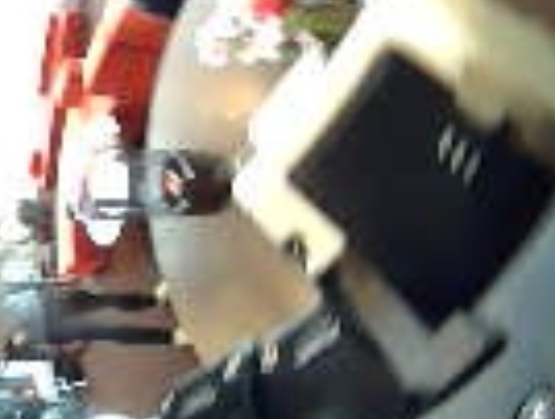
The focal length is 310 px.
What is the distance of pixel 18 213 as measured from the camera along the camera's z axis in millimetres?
3774

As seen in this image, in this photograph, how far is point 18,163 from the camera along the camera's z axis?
3.88 meters

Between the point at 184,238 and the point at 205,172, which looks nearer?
the point at 205,172

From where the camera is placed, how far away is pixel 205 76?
1.939 feet

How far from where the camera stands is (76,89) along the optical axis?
87.20 inches

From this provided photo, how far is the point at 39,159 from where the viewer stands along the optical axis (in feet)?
13.33

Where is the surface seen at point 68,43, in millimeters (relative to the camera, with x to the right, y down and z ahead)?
(-2949, -2315, 3365)

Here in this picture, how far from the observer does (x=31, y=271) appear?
4.27 m

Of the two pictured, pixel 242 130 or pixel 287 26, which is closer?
pixel 287 26

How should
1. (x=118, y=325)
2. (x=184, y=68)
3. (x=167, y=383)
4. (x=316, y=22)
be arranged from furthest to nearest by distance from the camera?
(x=167, y=383)
(x=118, y=325)
(x=184, y=68)
(x=316, y=22)

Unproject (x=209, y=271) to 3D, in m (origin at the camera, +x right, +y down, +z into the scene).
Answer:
(-0.127, 0.125, 0.629)

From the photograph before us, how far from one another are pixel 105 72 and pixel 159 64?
1.110 ft

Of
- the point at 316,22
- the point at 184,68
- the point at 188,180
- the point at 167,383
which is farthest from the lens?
the point at 167,383

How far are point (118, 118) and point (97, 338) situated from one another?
1515 mm

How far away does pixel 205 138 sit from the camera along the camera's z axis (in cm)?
61.0

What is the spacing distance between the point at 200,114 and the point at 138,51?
4.018 feet

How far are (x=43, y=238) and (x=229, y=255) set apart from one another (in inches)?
203.28

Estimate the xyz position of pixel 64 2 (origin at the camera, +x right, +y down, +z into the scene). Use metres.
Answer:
(-3.176, -3.138, 3.305)

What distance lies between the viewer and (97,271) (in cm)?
325.1

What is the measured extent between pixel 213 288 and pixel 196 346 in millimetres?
156

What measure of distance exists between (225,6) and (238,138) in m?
0.23

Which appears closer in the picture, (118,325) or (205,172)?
(205,172)

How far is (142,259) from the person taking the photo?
8.199ft
